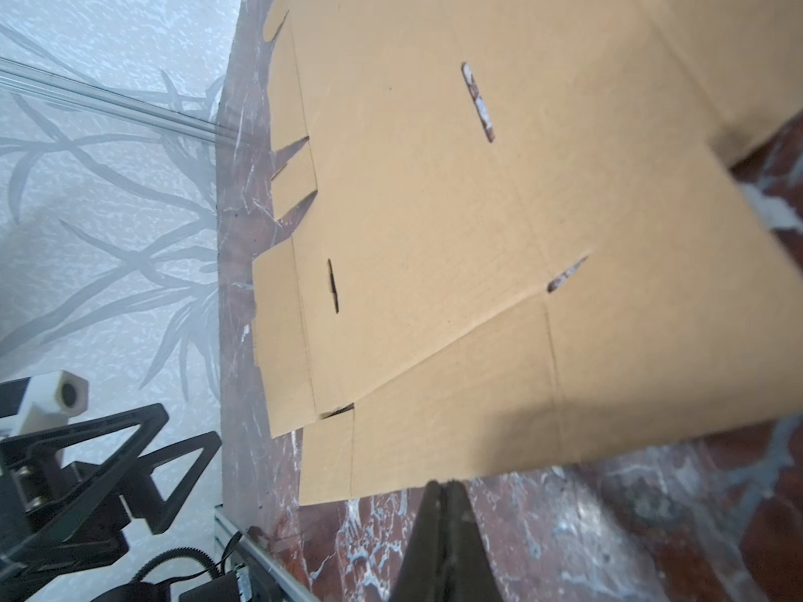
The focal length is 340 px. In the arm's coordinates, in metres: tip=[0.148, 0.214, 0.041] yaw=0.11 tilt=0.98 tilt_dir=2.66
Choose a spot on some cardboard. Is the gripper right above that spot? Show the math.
Cardboard: at (484, 374)
Where the gripper would land: (512, 466)
Error right in the image ~ -0.012 m
Error up in the image ~ 0.026 m
Image right, in the arm's axes = (cos(yaw), sin(yaw)) = (cos(0.11), sin(0.11)) = (0.994, 0.110)
Image up, in the arm's axes = (-sin(yaw), cos(yaw)) = (-0.110, 0.994)
Move = error right * image right + error up * image up = -0.012 * (0.994, 0.110) + 0.026 * (-0.110, 0.994) = (-0.015, 0.025) m
Goal = tip + move = (0.148, 0.214) + (-0.015, 0.025) = (0.133, 0.239) m
Distance to move = sqrt((-0.015)**2 + 0.025**2) = 0.029 m
Lined up (within 0.02 m)? 0.029 >= 0.02, so no
